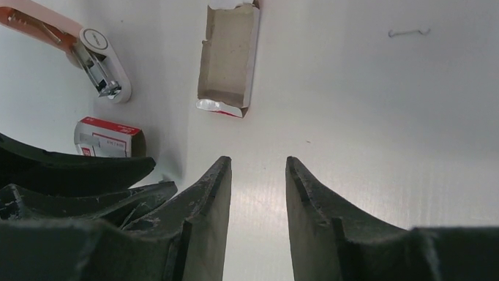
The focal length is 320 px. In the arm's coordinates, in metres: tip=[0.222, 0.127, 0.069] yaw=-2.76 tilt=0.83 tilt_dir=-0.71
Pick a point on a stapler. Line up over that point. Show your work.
Stapler: at (18, 12)
Where the gripper would land: (303, 136)
Offset right in the image ≈ -0.196 m
Offset up in the image ≈ 0.084 m
Image right, in the arm's axes = (cos(yaw), sin(yaw)) = (cos(-2.76), sin(-2.76)) = (-0.928, -0.372)
Image up, in the arm's axes = (-sin(yaw), cos(yaw)) = (0.372, -0.928)
Move = offset right · image right + offset up · image up = -0.196 · (-0.928, -0.372) + 0.084 · (0.372, -0.928) = (0.213, -0.005) m
Target = tip + move = (0.222, 0.127) + (0.213, -0.005) = (0.435, 0.122) m
Distance to move = √(0.213² + (-0.005)²) = 0.213 m
Lined up already (within 0.02 m)? 0.213 ≥ 0.02, so no
